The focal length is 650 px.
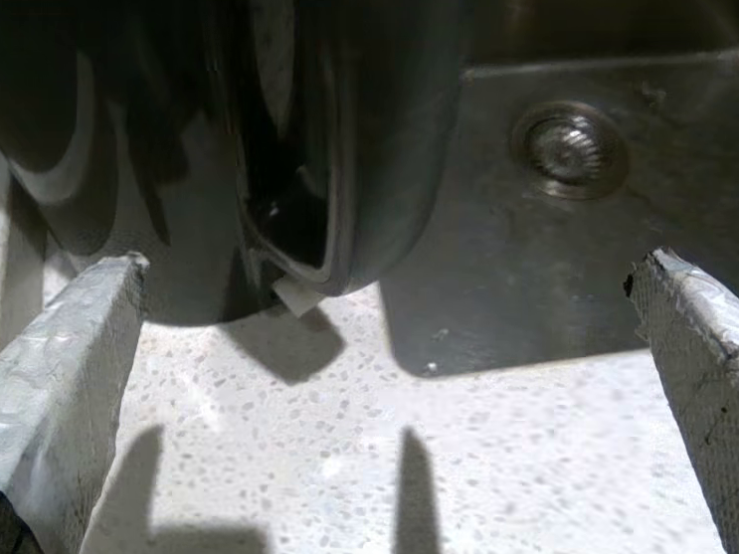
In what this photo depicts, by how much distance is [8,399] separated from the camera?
0.09m

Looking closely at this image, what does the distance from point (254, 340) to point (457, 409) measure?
0.10m

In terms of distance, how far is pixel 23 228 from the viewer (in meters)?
0.28

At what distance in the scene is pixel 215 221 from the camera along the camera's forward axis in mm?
223

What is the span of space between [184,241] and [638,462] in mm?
213

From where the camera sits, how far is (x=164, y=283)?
0.26 metres

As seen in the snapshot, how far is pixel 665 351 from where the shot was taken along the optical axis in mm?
119

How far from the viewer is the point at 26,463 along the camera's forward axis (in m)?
0.08

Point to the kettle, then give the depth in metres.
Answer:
(172, 143), 0.188 metres

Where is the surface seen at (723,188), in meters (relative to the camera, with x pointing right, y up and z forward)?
(0.342, 0.085, 0.650)

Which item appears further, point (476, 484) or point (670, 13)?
point (670, 13)

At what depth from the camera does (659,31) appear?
690mm

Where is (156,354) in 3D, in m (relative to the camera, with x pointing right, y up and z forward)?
(-0.096, -0.035, 0.285)

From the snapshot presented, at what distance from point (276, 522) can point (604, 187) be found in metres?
0.50

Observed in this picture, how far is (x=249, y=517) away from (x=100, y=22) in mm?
191

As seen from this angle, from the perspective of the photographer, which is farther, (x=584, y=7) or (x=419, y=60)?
(x=584, y=7)

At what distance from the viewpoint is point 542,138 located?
0.66 m

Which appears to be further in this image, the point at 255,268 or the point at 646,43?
the point at 646,43
